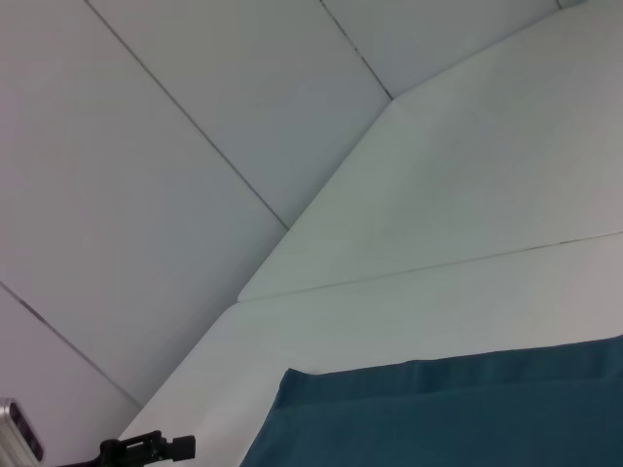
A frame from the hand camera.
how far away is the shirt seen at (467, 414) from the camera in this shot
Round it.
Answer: The camera is 40 cm from the shirt seen at (467, 414).
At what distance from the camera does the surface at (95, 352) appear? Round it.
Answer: It's about 89 cm away.
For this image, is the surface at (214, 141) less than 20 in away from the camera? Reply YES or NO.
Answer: NO
